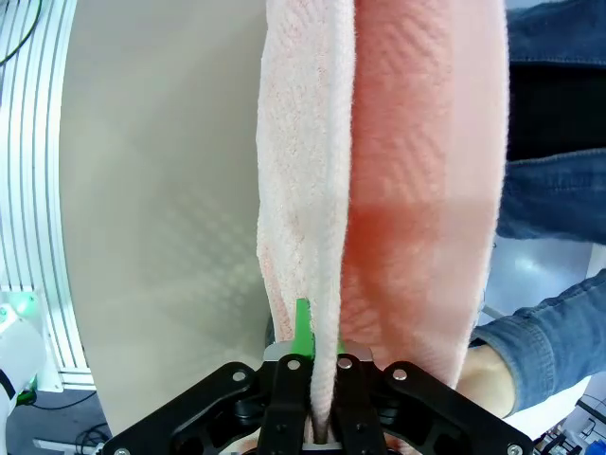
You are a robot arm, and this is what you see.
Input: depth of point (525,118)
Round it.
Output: Approx. 38 cm
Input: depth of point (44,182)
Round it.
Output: Approx. 49 cm
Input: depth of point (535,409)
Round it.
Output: Approx. 98 cm
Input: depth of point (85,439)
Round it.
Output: Approx. 135 cm
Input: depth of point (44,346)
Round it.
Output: Approx. 54 cm
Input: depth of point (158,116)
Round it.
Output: Approx. 41 cm
